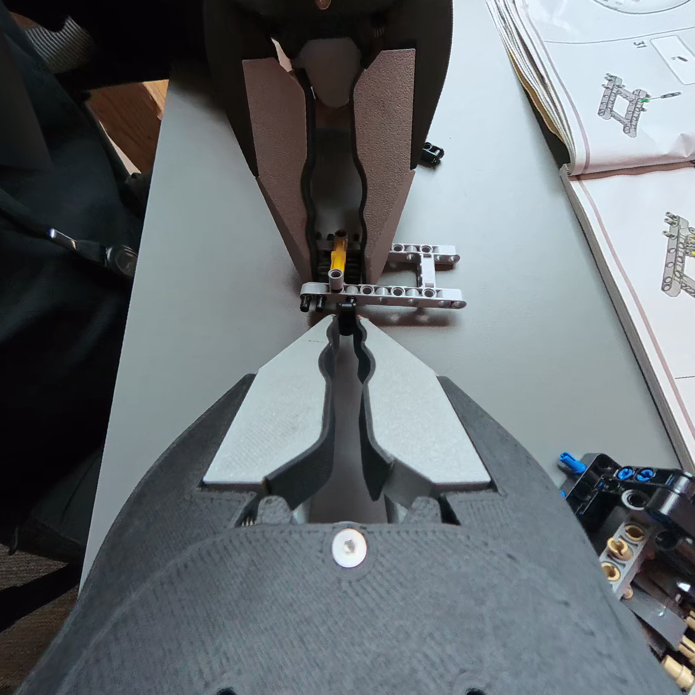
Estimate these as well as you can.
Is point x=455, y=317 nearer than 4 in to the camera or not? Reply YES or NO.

NO

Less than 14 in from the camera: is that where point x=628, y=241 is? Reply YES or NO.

YES

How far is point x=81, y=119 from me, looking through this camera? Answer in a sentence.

The depth is 9.8 in.

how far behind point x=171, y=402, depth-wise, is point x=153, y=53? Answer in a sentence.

Point x=153, y=53 is 3.9 in farther back.

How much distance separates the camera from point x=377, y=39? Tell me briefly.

4.6 in or so.

